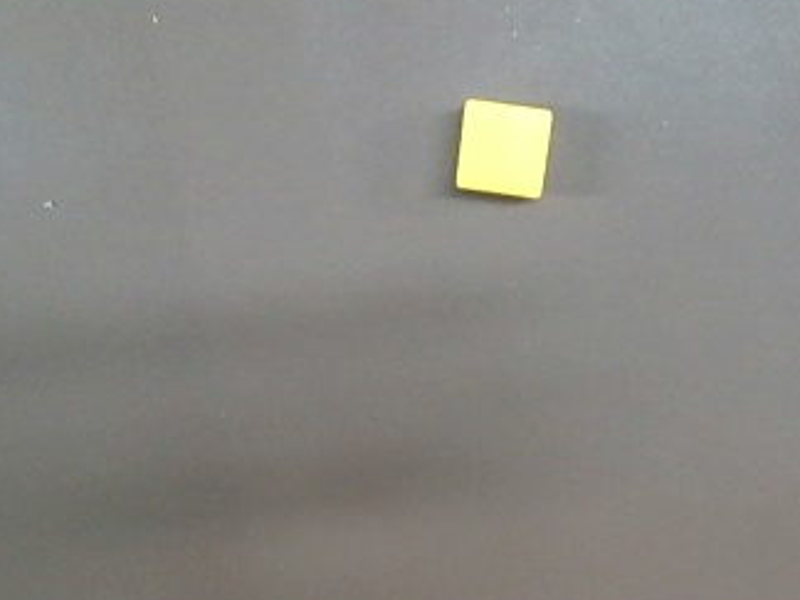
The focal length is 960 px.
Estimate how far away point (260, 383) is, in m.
0.631
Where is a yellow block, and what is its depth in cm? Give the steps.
Pixel: (504, 149)
Edges: (498, 194), (509, 104)
Span in the image = sqrt((509 - 498)**2 + (194 - 104)**2) = 91 px
Actual span ~ 5.2 cm
Depth = focal length * actual span / span in the image = 960 * 5.2 / 91 = 54.9 cm
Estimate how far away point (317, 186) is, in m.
0.596
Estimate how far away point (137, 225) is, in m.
0.604
